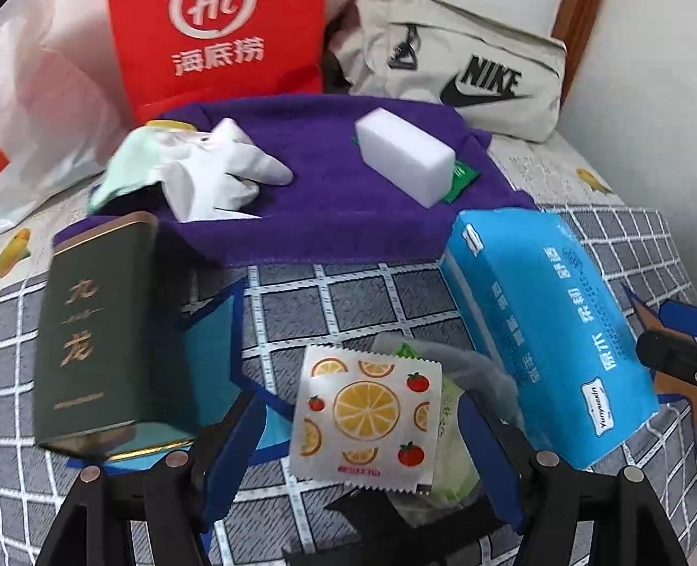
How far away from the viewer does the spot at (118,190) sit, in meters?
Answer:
The spot at (118,190) sits about 0.181 meters away.
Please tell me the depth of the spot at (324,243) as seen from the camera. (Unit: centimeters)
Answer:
It's about 20.2 centimeters away.
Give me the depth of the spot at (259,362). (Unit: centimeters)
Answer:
Maybe 17.4 centimeters.
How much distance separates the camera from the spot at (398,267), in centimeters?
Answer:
I'd say 22.0 centimeters.
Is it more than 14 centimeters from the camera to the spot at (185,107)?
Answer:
Yes.
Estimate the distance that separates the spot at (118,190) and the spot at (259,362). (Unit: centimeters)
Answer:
Estimated: 15.9 centimeters.
